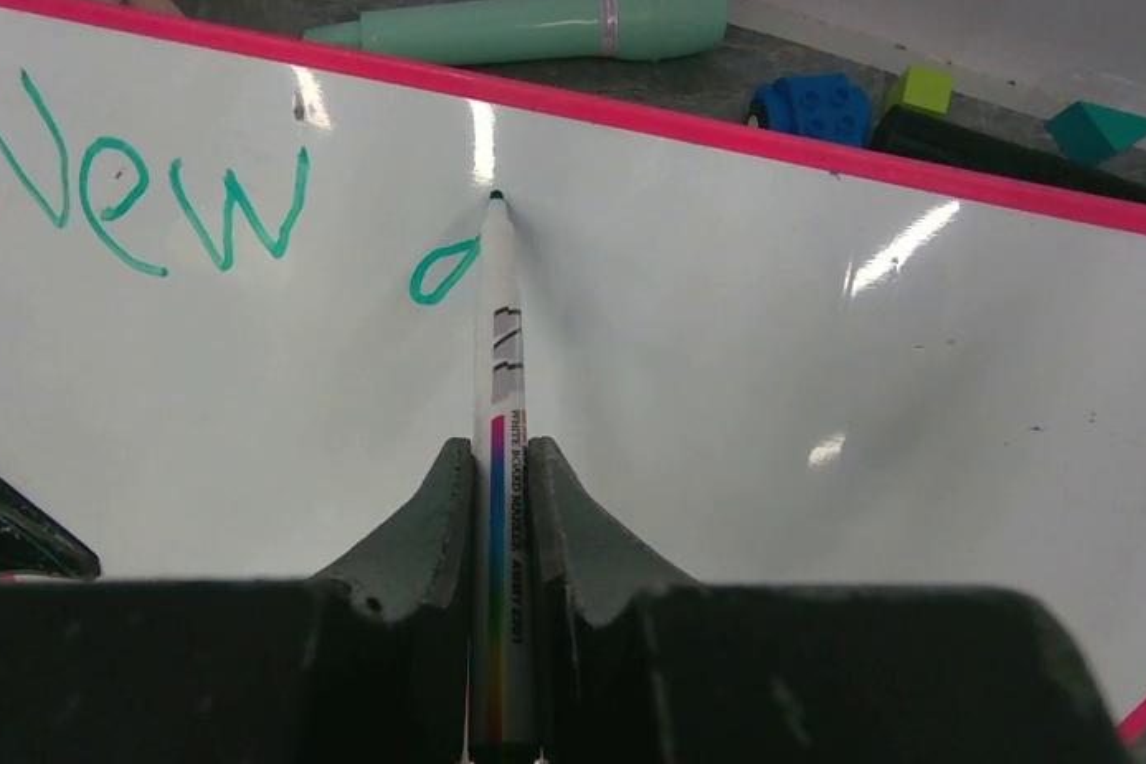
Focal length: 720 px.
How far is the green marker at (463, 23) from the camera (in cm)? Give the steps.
Actual size ≈ 23.5 cm
Opposite edges: (314, 28), (725, 15)
Size in the image = √((725 − 314)² + (28 − 15)²) = 411 px
Depth = focal length × actual size ÷ size in the image = 720 × 23.5 ÷ 411 = 41.2 cm
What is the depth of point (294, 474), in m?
0.242
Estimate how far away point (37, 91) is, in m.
0.195
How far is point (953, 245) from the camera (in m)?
0.163
